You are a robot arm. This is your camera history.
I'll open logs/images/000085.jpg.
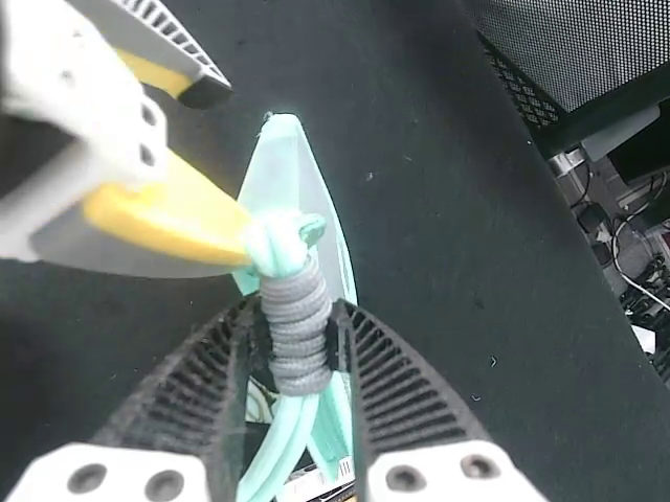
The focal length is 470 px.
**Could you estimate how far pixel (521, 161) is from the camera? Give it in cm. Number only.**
47

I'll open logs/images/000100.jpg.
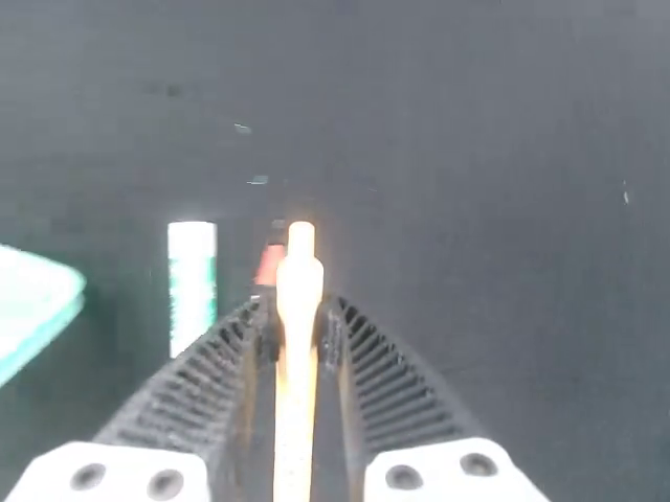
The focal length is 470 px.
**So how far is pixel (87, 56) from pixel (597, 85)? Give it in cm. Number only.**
34

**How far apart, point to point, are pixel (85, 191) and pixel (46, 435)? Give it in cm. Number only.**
15

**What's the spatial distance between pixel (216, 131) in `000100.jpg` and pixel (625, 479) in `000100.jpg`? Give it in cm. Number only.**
35

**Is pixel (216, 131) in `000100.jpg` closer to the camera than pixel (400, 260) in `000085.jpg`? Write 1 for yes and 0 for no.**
1

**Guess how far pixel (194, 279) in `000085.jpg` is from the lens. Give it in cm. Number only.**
33

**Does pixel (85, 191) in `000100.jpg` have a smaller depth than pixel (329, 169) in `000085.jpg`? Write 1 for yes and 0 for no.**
1

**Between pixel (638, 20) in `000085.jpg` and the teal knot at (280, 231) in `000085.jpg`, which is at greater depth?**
pixel (638, 20) in `000085.jpg`

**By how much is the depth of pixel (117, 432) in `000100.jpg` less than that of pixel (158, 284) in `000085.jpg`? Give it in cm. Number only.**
24

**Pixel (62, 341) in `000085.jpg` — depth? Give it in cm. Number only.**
29

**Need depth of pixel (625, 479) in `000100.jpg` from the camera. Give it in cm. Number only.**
31

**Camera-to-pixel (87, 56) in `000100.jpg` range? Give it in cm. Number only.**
31

